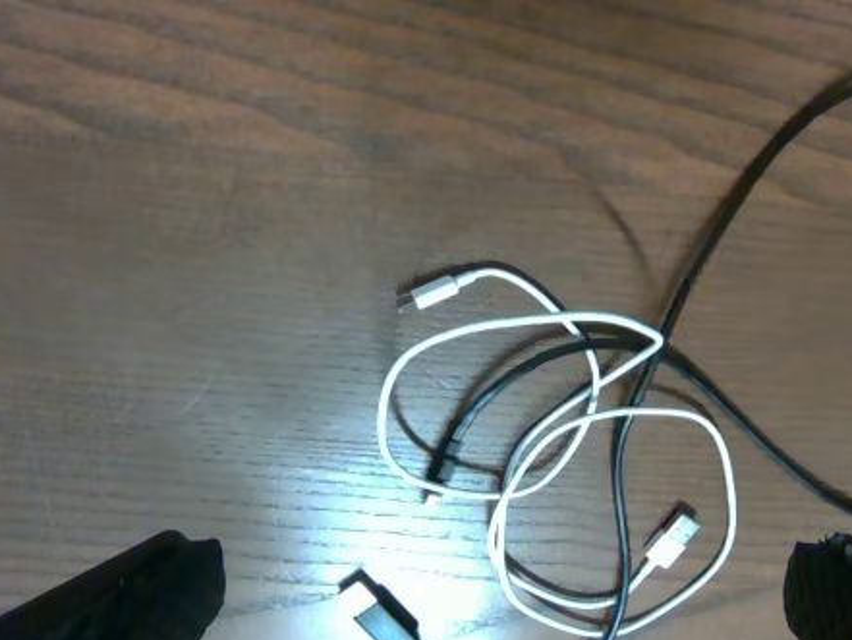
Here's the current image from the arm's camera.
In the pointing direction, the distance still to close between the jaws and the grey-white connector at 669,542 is 14 centimeters.
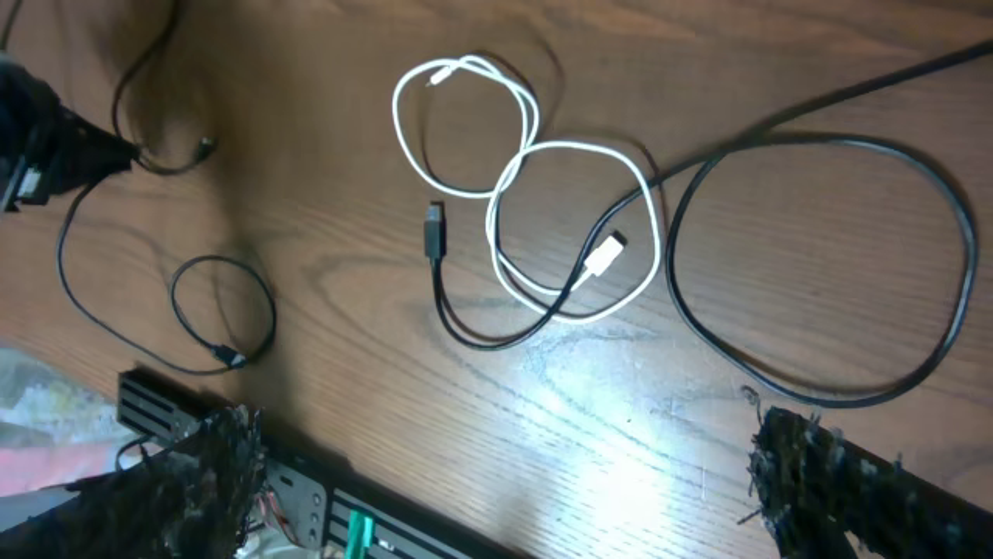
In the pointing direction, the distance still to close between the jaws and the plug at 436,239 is 28 centimeters.
